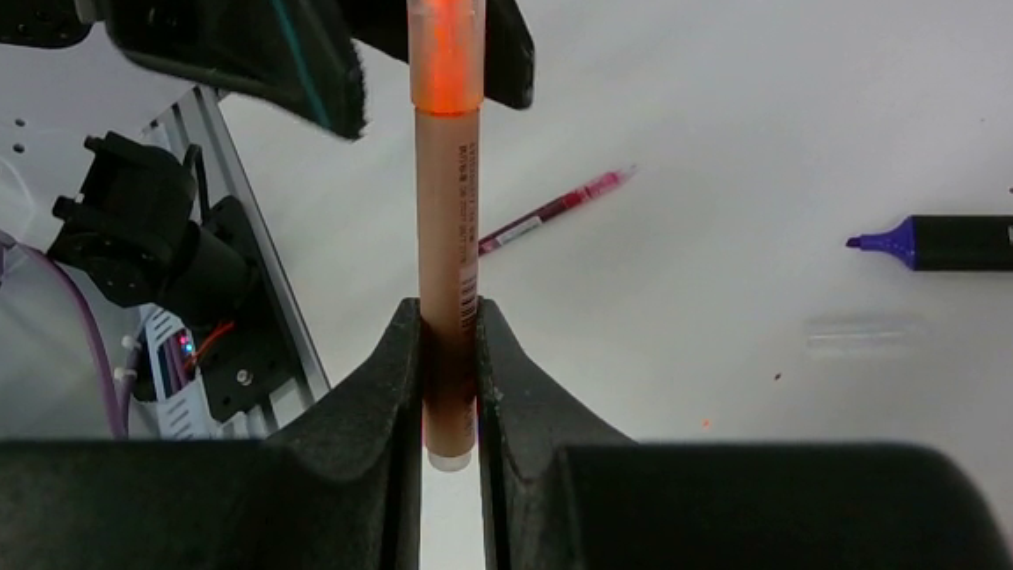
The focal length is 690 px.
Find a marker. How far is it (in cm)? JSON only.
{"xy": [929, 243], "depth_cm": 30.3}
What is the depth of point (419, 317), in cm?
13.3
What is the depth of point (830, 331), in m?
0.317
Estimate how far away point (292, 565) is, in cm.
4.6
